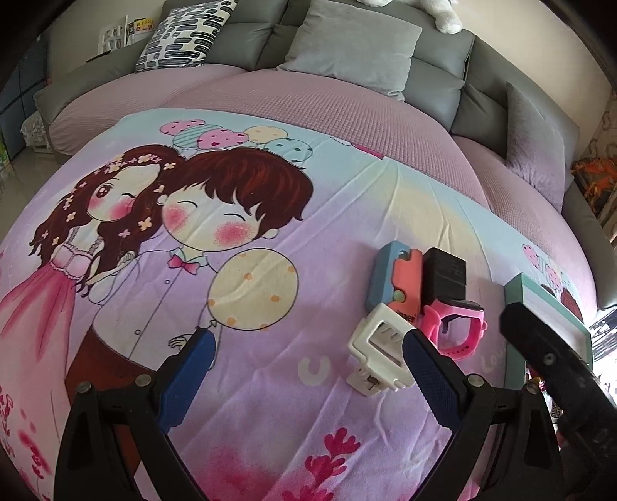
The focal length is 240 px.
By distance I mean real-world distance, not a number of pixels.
The estimated distance from pixel (x=289, y=249) to pixel (x=347, y=182) is 4.4 inches.
Pixel (x=311, y=268) appears at a camera distance of 6.9 inches.
Along the camera's viewing axis, pixel (x=300, y=240) is 7.3 inches out.
Judging by eye, pixel (x=386, y=315) is 5.4 inches from the camera.
Pixel (x=253, y=73) lies at a distance from pixel (x=386, y=315) of about 27.6 inches.
The distance from the camera to pixel (x=289, y=249) is 7.1 inches.
Looking through the camera, pixel (x=347, y=182) is about 9.4 inches away.
